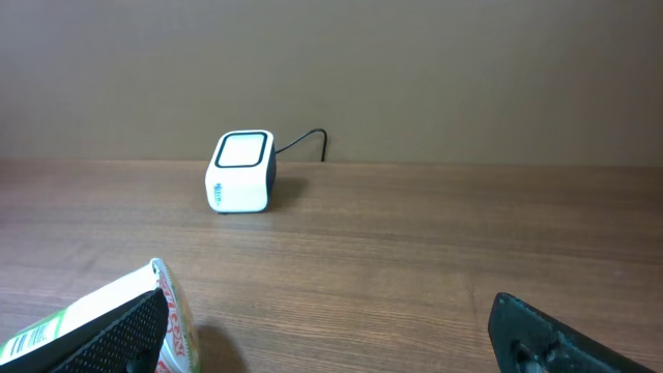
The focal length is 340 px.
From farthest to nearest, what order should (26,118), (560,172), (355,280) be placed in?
1. (26,118)
2. (560,172)
3. (355,280)

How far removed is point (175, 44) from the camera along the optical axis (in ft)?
1.905

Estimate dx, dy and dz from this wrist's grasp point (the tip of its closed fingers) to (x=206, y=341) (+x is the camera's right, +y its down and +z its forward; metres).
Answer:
(-0.108, 0.104, 0.203)

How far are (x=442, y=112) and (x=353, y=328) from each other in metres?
0.399

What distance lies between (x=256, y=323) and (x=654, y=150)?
657 mm

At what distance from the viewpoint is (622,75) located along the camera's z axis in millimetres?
493

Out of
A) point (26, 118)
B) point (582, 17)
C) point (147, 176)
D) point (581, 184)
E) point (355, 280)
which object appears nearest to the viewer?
point (355, 280)

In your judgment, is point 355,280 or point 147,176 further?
point 147,176

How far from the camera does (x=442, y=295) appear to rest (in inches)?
12.95

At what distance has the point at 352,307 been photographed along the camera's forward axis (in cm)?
32.3

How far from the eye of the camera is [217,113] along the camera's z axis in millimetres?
631

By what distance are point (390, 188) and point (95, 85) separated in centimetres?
59.4

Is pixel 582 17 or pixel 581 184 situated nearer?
pixel 582 17

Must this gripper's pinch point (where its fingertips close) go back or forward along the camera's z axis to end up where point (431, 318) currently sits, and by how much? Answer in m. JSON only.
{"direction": "forward", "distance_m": 0.211}

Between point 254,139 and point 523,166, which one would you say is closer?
point 254,139

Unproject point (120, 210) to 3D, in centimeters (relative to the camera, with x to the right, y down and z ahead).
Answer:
(-32.4, 4.0, 52.0)

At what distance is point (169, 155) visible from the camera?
69.5cm

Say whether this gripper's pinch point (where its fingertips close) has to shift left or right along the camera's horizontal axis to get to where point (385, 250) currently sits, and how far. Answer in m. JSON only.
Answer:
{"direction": "right", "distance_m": 0.068}

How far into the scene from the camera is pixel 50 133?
28.31 inches

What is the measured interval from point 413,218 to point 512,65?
0.287m

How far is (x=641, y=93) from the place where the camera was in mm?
500

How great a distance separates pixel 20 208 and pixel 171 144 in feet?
0.856

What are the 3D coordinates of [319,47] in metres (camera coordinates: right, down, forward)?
(-0.014, -0.224, 0.544)

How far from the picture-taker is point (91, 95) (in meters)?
0.657

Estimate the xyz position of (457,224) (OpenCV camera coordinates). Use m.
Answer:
(0.167, 0.051, 0.435)

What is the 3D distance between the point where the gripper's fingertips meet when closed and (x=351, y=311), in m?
0.240

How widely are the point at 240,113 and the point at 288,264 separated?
348 mm
